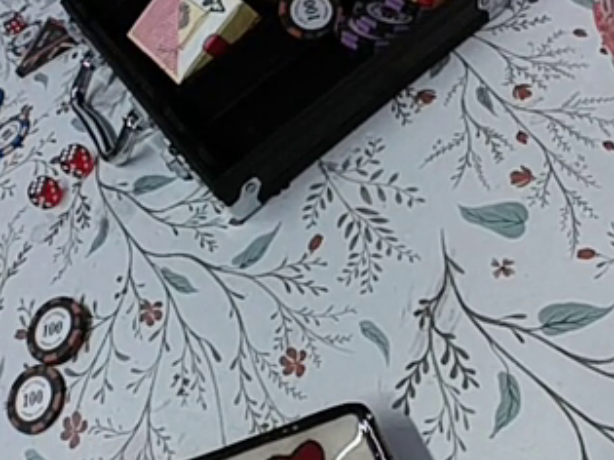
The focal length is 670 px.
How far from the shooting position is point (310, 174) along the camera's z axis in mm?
352

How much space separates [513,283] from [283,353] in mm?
108

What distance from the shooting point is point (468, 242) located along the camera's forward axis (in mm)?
298

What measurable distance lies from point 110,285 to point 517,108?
0.240 meters

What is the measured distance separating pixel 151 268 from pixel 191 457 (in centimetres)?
12.3

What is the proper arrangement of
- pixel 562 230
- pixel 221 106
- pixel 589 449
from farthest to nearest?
1. pixel 221 106
2. pixel 562 230
3. pixel 589 449

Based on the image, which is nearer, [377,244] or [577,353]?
[577,353]

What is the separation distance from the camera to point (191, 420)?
0.298 meters

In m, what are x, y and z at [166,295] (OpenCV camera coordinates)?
(-0.073, 0.034, 0.343)

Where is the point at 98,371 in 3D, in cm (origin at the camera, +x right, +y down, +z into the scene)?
(-10.9, 7.4, 33.1)

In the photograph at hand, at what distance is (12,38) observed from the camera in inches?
22.67

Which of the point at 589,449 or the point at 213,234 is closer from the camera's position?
the point at 589,449

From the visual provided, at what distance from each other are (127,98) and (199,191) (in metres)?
0.120

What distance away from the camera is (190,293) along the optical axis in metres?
0.338

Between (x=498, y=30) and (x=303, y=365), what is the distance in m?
0.220

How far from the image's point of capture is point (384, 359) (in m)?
0.282

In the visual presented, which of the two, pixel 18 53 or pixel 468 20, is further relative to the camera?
pixel 18 53

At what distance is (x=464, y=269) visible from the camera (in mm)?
291

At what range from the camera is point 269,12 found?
0.414 meters

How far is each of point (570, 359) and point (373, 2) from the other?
9.00 inches

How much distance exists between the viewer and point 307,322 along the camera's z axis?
30.5 cm

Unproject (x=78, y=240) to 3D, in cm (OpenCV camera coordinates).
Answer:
(-13.9, 0.8, 38.9)

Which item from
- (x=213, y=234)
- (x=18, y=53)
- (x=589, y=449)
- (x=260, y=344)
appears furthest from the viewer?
(x=18, y=53)
